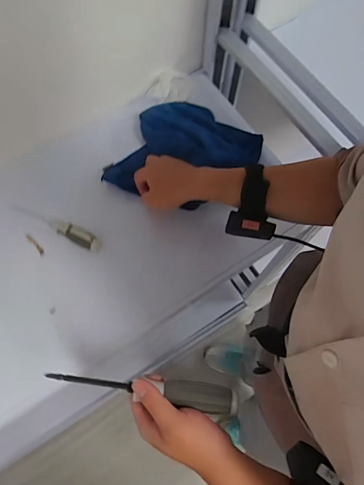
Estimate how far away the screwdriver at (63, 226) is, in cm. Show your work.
Opposite edges: (13, 206), (100, 249)
Actual size across the view ~ 16.8 cm
Apparent size = sqrt((100 - 13)**2 + (249 - 206)**2) = 97 px
Focal length ~ 370 px
Distance = focal length * actual size / apparent size = 370 * 16.8 / 97 = 64.1 cm
